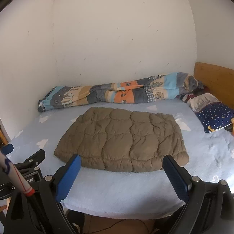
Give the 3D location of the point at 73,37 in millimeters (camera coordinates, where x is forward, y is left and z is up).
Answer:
(1127, 592, 1067)

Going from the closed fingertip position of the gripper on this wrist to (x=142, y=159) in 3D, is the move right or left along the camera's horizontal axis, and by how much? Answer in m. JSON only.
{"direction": "right", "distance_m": 0.073}

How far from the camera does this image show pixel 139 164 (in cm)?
33.0

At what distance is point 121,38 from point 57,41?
914mm

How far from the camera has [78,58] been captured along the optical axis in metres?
1.27

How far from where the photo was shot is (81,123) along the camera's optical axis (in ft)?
1.65

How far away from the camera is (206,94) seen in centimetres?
75.1

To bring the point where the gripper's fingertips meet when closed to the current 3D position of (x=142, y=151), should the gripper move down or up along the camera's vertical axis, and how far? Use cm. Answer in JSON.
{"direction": "down", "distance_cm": 6.9}

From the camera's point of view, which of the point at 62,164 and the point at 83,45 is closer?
the point at 62,164

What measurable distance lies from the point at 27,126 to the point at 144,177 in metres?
1.05

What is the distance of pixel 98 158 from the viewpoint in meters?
0.36

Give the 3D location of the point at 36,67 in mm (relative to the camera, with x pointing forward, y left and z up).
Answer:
(941, 930, 585)

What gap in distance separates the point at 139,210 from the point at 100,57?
147.7cm

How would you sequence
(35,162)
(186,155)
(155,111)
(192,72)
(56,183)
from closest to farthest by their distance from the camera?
(56,183) → (35,162) → (186,155) → (155,111) → (192,72)

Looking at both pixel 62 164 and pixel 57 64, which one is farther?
pixel 57 64

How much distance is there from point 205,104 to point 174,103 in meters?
0.30

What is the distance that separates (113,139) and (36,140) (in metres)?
0.57

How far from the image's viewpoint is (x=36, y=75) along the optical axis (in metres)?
0.96

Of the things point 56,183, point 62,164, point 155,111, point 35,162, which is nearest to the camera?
point 56,183

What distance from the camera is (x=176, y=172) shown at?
0.08 meters

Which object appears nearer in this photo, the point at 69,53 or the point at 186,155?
the point at 186,155

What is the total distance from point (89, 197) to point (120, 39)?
4.849ft

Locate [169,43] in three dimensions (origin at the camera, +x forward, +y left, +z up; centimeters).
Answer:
(104.8, -63.5, 93.6)

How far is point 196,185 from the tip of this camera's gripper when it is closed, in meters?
0.09

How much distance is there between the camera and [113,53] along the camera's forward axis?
121.9 cm

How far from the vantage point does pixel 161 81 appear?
94.6 centimetres

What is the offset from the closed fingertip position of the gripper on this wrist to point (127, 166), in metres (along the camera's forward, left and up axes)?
(0.210, -0.026, -0.116)
